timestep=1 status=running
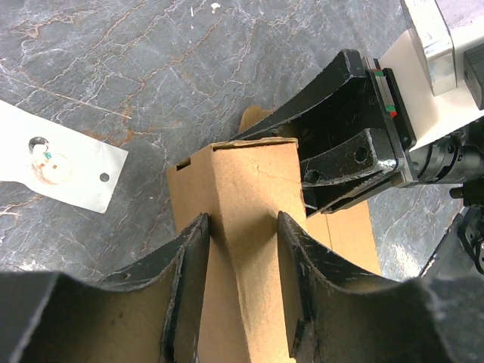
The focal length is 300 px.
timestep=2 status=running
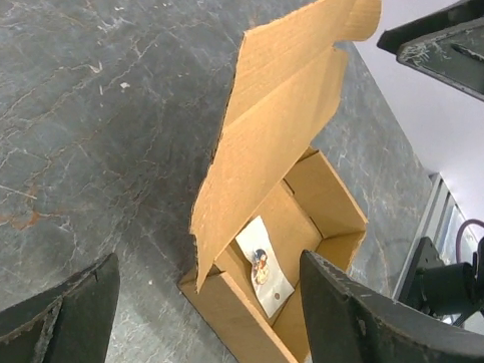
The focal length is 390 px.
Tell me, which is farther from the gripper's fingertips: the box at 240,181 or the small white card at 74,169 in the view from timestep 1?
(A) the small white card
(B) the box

(A)

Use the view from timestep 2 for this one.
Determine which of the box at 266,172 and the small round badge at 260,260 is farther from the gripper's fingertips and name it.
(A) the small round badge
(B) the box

(A)

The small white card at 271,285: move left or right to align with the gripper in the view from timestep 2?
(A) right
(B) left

(B)

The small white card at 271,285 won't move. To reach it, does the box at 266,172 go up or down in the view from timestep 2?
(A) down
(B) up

(A)

